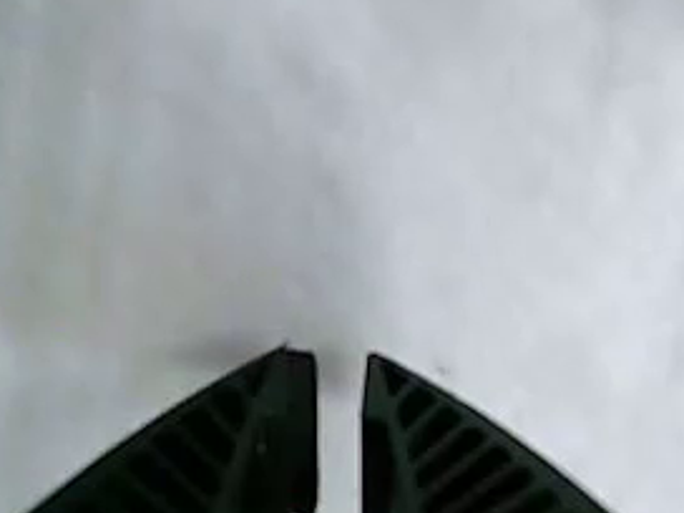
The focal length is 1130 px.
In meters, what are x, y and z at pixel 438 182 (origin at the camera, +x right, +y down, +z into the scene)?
(0.010, -0.008, 0.121)

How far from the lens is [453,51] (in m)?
0.116

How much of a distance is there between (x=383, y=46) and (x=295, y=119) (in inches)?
0.48

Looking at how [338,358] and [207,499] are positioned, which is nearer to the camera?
[207,499]

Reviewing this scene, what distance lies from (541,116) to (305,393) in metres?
0.039

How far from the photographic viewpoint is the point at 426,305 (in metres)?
0.126

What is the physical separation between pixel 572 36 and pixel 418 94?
0.017 m

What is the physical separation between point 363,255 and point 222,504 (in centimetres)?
3.5

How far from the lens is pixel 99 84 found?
4.70 inches

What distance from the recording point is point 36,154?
0.402 feet

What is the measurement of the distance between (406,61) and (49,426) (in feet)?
0.195

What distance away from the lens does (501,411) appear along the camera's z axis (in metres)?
0.131

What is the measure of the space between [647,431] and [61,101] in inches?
2.95

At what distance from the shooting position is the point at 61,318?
12.9cm

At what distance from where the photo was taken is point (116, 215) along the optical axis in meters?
0.124

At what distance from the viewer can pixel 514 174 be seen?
121 millimetres

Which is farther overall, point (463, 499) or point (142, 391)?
point (142, 391)

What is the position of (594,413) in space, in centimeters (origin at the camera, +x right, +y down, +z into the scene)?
(2.9, 1.8, 13.0)

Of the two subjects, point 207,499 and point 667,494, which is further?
point 667,494

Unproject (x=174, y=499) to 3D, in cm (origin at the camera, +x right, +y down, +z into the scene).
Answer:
(-1.5, 2.2, 10.3)

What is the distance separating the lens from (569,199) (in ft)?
0.399
